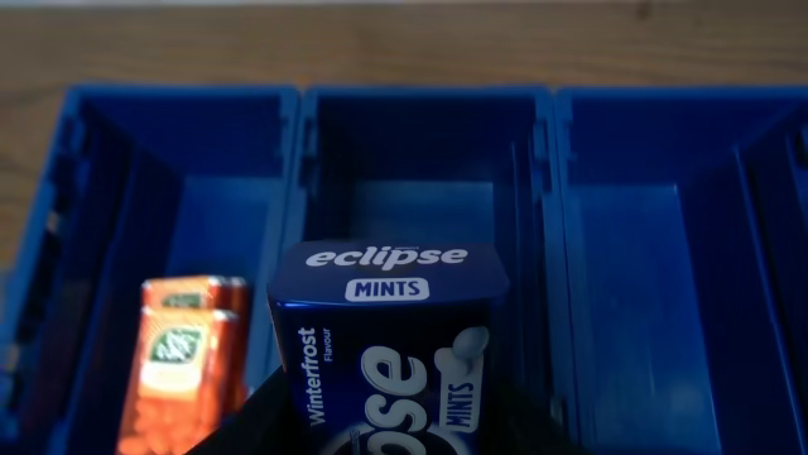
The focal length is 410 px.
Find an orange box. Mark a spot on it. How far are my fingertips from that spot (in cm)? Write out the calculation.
Where the fingertips would meet: pixel (402, 358), depth ≈ 9.9 cm
Orange box: pixel (181, 378), depth ≈ 16.5 cm
Ahead = object depth − fingertip depth = 16.5 − 9.9 = 6.6 cm
Right of the fingertips ≈ -8.9 cm
Down from the fingertips ≈ 2.8 cm
Distance = √(ahead² + right² + down²) = √(6.6² + (-8.9)² + 2.8²) = 11.4 cm
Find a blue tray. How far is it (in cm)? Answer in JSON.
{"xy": [629, 188], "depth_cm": 22.9}
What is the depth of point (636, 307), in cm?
21.0
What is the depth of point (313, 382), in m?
0.061
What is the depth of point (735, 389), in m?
0.181
